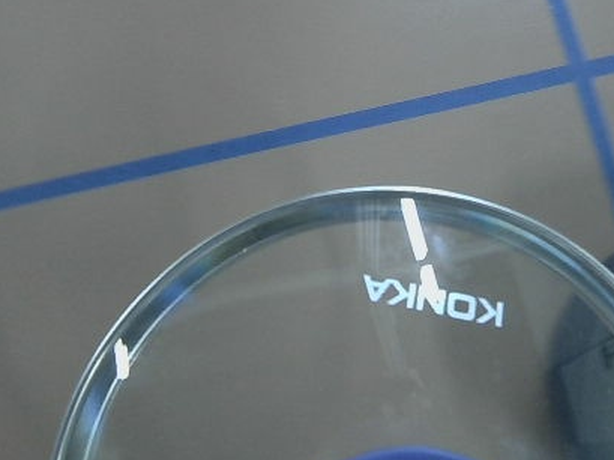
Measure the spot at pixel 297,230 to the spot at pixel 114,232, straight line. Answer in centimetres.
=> 16.4 cm
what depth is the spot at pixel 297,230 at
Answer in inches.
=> 9.6 in
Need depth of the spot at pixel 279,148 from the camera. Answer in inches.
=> 14.7 in
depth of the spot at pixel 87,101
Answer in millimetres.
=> 382 mm
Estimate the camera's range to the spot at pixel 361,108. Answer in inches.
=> 14.7 in
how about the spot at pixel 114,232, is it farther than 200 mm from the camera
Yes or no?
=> yes
